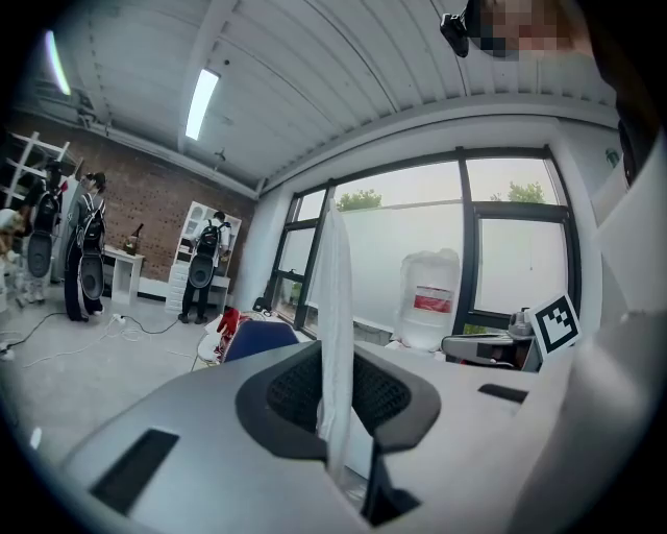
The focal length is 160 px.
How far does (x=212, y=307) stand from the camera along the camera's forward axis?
9.350 feet

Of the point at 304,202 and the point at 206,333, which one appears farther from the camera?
the point at 304,202

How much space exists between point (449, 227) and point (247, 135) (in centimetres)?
309.1

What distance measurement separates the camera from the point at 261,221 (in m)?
3.140

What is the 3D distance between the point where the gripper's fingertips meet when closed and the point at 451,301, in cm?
78.1

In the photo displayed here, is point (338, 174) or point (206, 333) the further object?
point (338, 174)

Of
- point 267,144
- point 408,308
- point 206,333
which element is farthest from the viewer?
point 267,144

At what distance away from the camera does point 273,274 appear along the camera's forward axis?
281.8 cm

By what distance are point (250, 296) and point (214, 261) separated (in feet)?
2.918

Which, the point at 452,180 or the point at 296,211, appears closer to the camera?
the point at 452,180

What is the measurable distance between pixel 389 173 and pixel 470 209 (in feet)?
3.734

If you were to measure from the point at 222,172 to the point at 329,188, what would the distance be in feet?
9.298

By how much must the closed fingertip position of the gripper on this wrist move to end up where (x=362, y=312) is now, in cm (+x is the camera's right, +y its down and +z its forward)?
(31.7, 48.2, 155.0)

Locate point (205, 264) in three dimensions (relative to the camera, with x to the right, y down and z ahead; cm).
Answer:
(-195.3, 1.7, 205.9)

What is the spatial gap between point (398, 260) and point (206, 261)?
2.668 metres

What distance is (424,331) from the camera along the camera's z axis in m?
0.641

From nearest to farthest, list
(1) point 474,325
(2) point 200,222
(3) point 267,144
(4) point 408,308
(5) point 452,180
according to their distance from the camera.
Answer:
(4) point 408,308, (1) point 474,325, (5) point 452,180, (3) point 267,144, (2) point 200,222

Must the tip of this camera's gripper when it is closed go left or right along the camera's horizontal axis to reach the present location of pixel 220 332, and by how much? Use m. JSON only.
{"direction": "left", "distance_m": 0.804}

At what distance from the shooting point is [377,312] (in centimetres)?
155.5

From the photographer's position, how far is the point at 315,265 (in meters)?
2.214

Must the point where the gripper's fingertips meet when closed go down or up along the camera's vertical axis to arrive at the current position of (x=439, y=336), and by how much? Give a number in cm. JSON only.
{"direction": "down", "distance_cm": 29.0}

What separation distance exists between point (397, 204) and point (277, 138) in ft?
6.831

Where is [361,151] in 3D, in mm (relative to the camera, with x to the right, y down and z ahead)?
(363, -1407, 1731)

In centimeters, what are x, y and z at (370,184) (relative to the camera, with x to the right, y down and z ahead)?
(52.8, -109.7, 201.7)

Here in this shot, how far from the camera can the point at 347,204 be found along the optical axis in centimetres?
220.1

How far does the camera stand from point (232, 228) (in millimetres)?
3035

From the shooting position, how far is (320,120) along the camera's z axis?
1.633 metres
